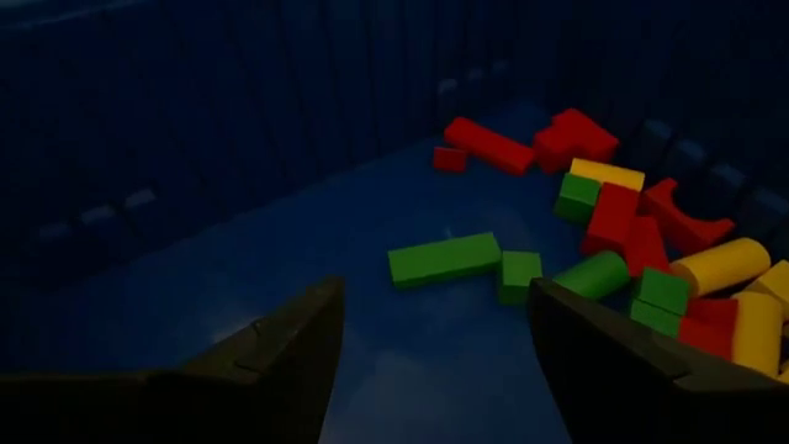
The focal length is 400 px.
If this photo were placed immediately to the right of another photo, would the yellow block located at column 716, row 269 be closer to the join than to this photo's outer edge?
A: yes B: no
=> B
If a finger tracing straight across the picture must touch the matt green block located at column 573, row 207 before the yellow block located at column 716, row 269, does it start from the right or left?
A: right B: left
=> B
